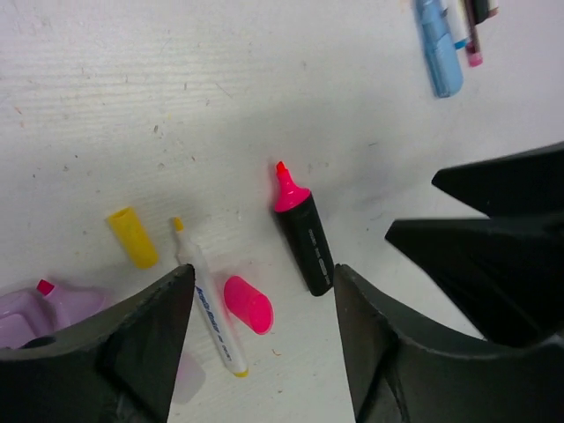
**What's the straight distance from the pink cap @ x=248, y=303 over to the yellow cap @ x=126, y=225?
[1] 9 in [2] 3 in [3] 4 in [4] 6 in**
2

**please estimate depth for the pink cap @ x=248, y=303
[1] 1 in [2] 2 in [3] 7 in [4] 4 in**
3

